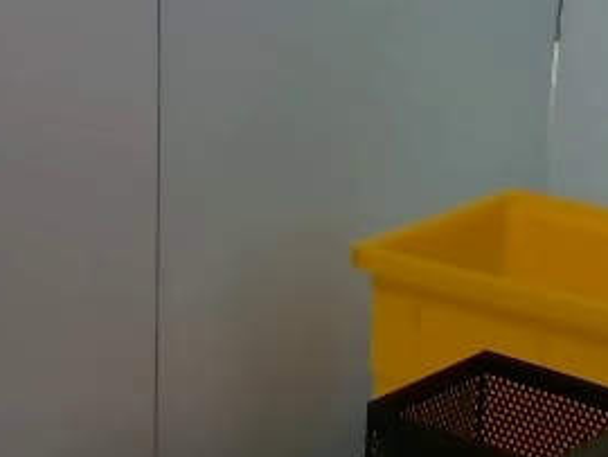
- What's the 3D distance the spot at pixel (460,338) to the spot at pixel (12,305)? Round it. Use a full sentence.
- The 3D distance between the spot at pixel (460,338) and the spot at pixel (12,305) comes to 7 inches.
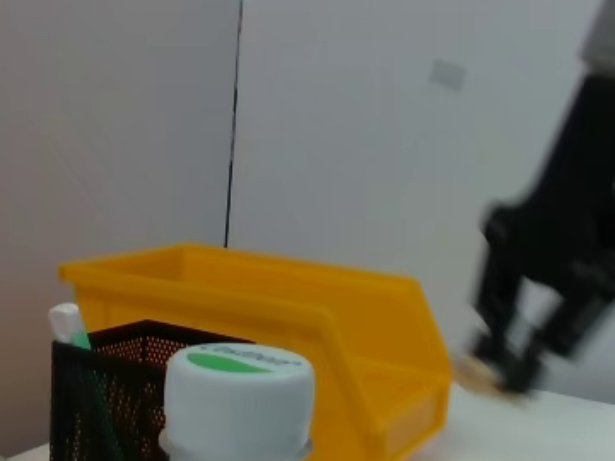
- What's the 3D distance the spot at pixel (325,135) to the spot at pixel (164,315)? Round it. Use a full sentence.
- The 3D distance between the spot at pixel (325,135) and the spot at pixel (164,315) comes to 15 inches.
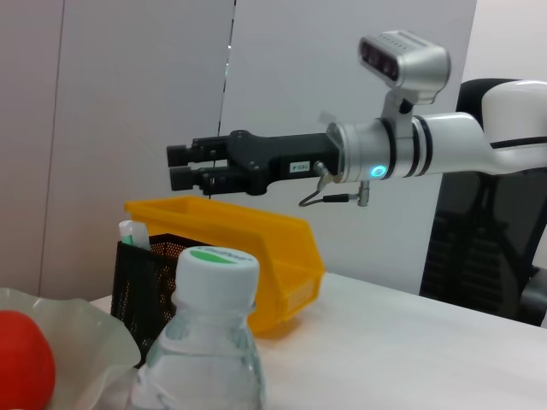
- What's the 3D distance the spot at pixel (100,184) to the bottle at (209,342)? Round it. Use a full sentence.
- The 3D distance between the spot at pixel (100,184) and the bottle at (209,342) comes to 20 inches.
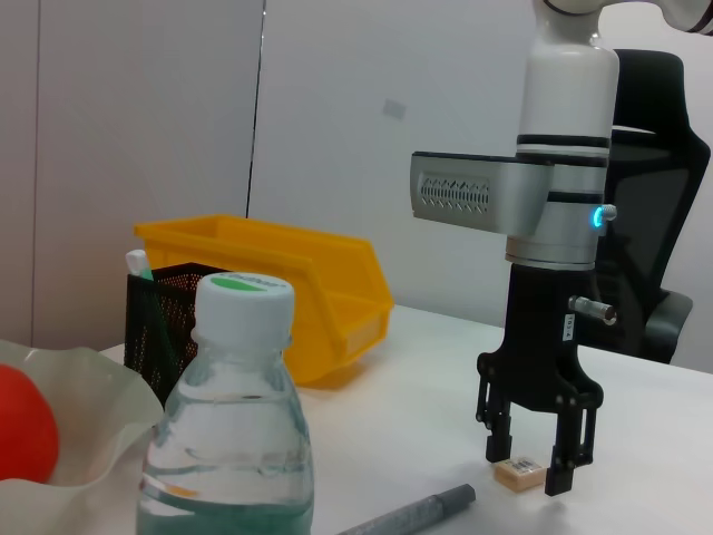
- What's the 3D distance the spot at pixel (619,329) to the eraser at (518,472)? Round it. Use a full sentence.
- The 3D distance between the spot at pixel (619,329) and the eraser at (518,472) comes to 51 inches.
